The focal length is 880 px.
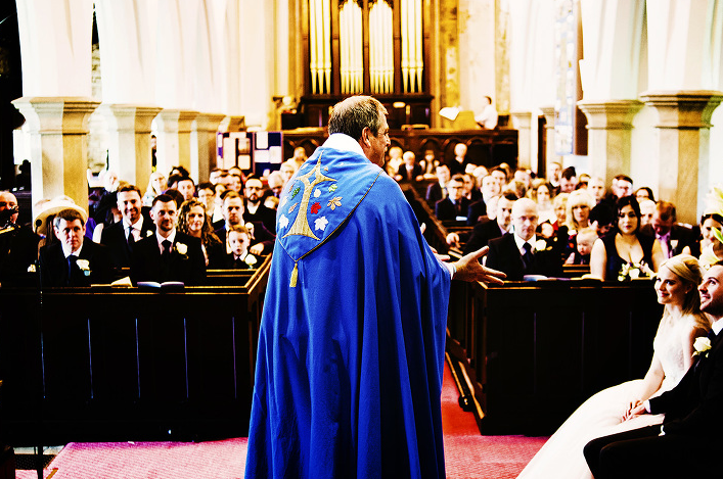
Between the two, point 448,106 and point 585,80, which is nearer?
point 585,80

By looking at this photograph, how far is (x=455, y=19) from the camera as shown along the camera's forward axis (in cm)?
2134

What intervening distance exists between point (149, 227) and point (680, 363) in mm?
4787

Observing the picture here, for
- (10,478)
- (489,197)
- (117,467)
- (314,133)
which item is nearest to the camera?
(10,478)

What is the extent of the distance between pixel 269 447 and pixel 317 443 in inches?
11.4

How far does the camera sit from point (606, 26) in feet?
35.4

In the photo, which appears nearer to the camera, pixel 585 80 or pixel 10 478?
pixel 10 478

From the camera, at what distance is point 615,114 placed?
1092 centimetres

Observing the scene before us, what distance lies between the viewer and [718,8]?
859 centimetres

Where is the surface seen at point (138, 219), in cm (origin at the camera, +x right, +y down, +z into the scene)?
(-192, -18, 763)

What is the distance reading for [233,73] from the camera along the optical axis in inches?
753

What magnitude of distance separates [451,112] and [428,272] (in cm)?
1637

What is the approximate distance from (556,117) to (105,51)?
7478 mm

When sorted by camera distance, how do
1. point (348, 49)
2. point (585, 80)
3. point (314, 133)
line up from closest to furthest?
point (585, 80) → point (314, 133) → point (348, 49)

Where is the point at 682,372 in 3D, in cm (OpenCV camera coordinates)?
(155, 64, 425)

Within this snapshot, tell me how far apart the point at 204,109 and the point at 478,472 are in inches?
498

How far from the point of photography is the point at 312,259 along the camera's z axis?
120 inches

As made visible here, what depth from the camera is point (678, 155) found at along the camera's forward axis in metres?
8.79

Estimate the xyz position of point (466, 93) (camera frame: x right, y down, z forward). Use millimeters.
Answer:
(2556, -3548, 21405)

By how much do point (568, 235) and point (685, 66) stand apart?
2.26 metres

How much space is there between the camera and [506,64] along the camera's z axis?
1995cm

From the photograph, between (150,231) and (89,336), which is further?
(150,231)

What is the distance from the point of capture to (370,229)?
3.01m
